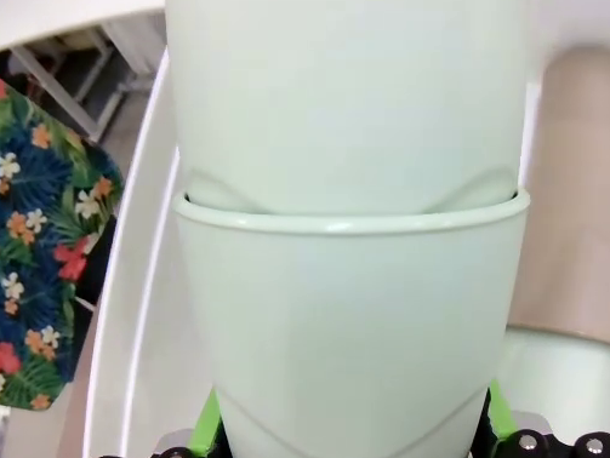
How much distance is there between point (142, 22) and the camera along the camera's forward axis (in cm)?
167.3

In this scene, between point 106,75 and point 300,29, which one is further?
point 106,75

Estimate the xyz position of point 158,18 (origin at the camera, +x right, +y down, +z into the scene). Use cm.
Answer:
(-63.4, -91.8, 169.7)

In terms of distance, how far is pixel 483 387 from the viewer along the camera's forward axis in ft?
0.294

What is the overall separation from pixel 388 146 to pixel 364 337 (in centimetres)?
3.3

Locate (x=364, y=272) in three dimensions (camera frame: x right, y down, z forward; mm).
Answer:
(10, 7, 71)

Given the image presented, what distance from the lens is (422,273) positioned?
0.072 meters

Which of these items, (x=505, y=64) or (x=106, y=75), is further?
(x=106, y=75)

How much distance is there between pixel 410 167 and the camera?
6.8cm

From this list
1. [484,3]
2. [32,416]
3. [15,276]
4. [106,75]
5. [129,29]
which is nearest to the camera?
[484,3]

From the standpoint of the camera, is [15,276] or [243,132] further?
[15,276]

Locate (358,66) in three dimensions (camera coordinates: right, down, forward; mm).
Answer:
(8, -25, 63)

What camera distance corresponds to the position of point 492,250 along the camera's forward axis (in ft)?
0.248

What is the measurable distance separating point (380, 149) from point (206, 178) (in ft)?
0.104

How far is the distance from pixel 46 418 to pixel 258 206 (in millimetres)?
1824

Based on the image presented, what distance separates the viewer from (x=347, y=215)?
0.070 meters

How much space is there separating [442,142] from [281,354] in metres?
0.047

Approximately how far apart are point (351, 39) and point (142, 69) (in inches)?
87.39

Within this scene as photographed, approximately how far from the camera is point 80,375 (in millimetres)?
433

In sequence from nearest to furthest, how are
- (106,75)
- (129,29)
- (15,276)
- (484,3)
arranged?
(484,3) < (15,276) < (129,29) < (106,75)

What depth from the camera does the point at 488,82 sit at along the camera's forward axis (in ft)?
0.224

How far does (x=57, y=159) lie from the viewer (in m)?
0.499
